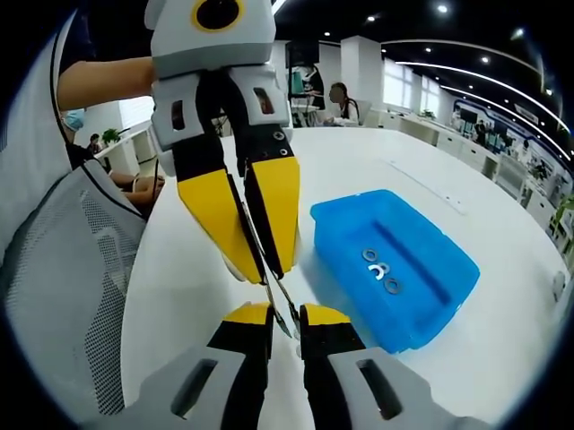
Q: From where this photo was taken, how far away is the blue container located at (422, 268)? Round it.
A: about 0.18 m
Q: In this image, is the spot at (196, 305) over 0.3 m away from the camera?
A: no
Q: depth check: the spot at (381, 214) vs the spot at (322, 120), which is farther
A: the spot at (322, 120)
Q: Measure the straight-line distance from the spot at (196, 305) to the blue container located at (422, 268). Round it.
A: about 0.25 m
